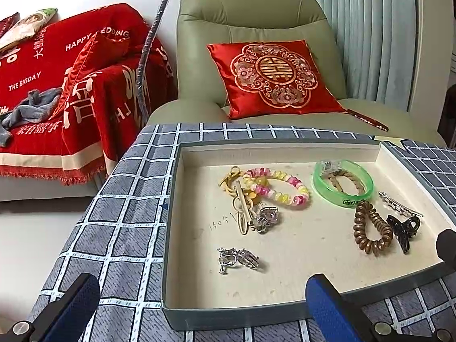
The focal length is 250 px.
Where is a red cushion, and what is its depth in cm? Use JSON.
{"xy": [268, 78], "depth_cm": 73.5}
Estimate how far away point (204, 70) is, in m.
0.897
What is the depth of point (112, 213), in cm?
24.9
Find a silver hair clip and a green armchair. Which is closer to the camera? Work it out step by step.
Silver hair clip: pixel (230, 256), depth ~ 19.6 cm
Green armchair: pixel (236, 11), depth ~ 83.1 cm
Depths: 19.6 < 83.1
Closer: silver hair clip
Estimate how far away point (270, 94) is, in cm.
72.4
